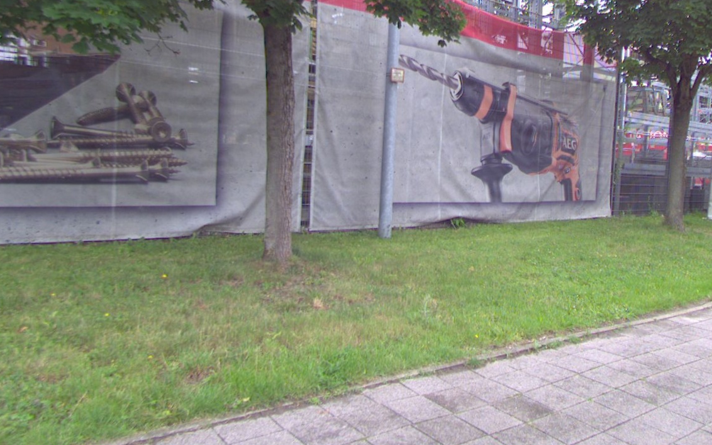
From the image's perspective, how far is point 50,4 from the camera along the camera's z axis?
4443 mm

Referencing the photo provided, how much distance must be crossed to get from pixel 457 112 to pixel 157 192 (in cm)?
527

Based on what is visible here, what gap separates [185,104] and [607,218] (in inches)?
354

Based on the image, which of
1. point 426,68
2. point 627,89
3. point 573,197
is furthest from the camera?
point 627,89

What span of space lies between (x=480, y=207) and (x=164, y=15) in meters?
7.43

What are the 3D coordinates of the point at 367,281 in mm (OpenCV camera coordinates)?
(130, 575, 6509)

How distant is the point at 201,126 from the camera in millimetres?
8513

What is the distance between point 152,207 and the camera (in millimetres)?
8318

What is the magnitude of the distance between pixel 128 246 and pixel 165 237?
0.66 metres

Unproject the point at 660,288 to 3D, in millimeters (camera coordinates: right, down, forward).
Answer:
(3360, 713, 6621)

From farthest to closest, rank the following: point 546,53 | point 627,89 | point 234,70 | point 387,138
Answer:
point 627,89
point 546,53
point 387,138
point 234,70

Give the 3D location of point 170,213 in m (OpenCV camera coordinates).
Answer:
(-2.37, -0.12, 8.43)

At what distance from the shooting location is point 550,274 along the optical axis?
729 centimetres

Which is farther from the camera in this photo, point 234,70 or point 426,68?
point 426,68

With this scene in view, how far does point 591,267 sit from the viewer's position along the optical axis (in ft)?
24.7

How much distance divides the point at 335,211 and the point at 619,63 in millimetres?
7955

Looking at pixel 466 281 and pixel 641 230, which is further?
pixel 641 230

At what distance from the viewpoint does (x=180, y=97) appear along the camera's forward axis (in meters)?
8.33

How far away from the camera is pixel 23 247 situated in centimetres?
723

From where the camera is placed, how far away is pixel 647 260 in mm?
8342

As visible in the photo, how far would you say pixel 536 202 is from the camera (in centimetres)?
1238

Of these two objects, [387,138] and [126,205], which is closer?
[126,205]

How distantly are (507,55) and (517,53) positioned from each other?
0.35 meters
